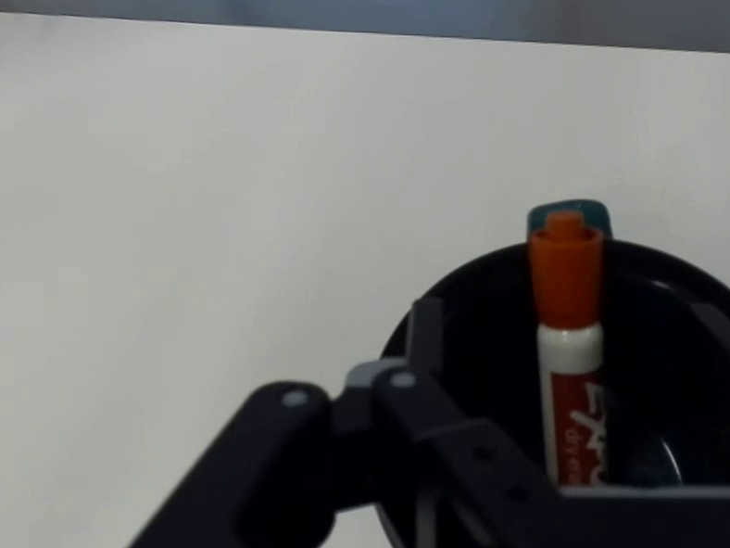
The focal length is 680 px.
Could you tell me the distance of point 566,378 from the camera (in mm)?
168

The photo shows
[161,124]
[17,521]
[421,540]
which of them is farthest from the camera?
[161,124]

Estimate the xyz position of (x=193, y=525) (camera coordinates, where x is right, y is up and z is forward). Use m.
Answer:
(-0.022, -0.032, 0.090)

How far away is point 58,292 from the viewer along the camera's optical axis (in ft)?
1.056

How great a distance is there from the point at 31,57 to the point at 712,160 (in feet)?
1.234

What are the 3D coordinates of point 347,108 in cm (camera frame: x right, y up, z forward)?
(-0.8, 8.5, 34.7)

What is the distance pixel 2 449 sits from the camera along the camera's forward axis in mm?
287

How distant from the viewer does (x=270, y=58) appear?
376mm

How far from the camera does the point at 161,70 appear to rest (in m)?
0.387

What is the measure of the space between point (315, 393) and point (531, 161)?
22.1cm

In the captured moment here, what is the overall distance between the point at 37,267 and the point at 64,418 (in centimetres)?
8.1

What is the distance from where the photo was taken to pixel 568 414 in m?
0.170

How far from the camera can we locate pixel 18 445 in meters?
0.286

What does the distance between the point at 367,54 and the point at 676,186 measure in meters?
0.176

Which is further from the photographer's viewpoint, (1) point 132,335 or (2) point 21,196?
(2) point 21,196

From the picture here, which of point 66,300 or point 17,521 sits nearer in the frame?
point 17,521

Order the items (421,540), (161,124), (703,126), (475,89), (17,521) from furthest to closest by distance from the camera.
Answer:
(161,124), (475,89), (703,126), (17,521), (421,540)

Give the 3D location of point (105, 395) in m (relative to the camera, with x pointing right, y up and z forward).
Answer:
(-0.105, -0.049, 0.290)

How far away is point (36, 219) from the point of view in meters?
0.347

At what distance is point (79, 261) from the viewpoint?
32.9 cm

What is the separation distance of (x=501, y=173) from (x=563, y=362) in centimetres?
15.8

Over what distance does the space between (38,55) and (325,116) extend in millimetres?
187

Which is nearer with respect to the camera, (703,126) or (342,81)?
(703,126)
